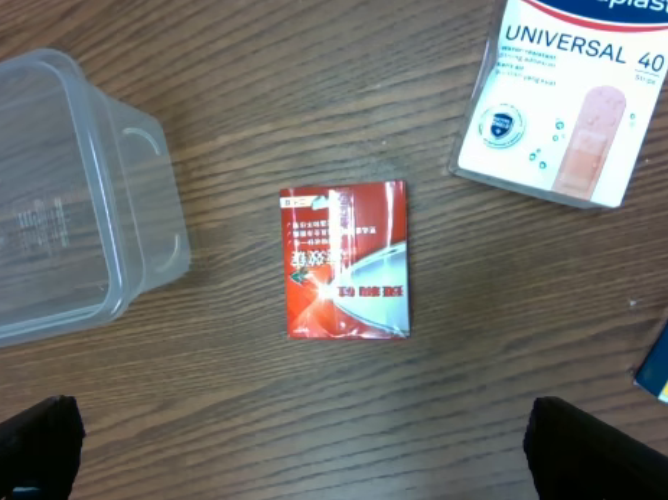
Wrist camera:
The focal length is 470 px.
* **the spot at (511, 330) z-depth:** 281 mm.
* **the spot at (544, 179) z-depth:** 238 mm.
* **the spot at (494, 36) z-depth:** 250 mm.
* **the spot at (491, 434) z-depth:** 288 mm.
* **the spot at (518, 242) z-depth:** 277 mm.
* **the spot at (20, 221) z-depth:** 327 mm.
